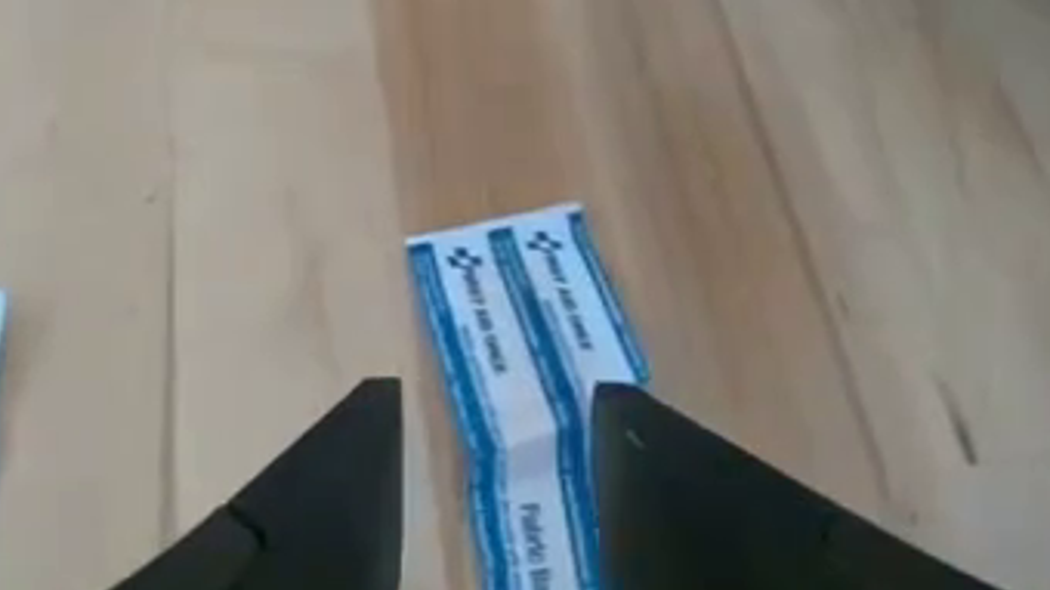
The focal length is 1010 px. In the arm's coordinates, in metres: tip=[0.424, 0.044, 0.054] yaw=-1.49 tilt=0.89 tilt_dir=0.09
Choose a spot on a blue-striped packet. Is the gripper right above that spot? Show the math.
Blue-striped packet: at (532, 446)
Spot straight below the gripper: (473, 550)
Offset right in the image ≈ 0.010 m
Offset up in the image ≈ 0.017 m
Image right, in the arm's axes = (cos(yaw), sin(yaw)) = (cos(-1.49), sin(-1.49)) = (0.081, -0.997)
Image up, in the arm's axes = (-sin(yaw), cos(yaw)) = (0.997, 0.081)
Move = offset right × image right + offset up × image up = 0.010 × (0.081, -0.997) + 0.017 × (0.997, 0.081) = (0.018, -0.009) m
New position = tip + move = (0.424, 0.044) + (0.018, -0.009) = (0.442, 0.035) m
Length of the move = √(0.018² + (-0.009)²) = 0.02012 m
Lined up (within 0.02 m)? 0.02012 ≥ 0.02, so no
